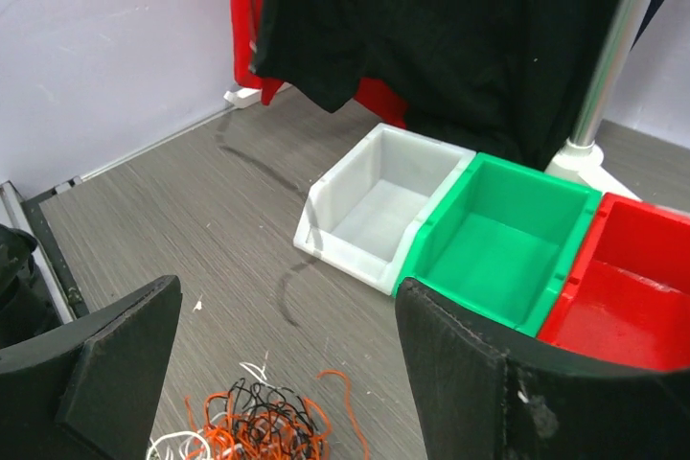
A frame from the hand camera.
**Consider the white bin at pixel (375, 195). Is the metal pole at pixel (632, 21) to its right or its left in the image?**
right

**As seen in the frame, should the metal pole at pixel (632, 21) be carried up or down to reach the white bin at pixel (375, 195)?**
down

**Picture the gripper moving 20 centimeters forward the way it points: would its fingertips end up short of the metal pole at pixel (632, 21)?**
Yes

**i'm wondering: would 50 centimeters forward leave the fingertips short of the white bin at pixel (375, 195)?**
No

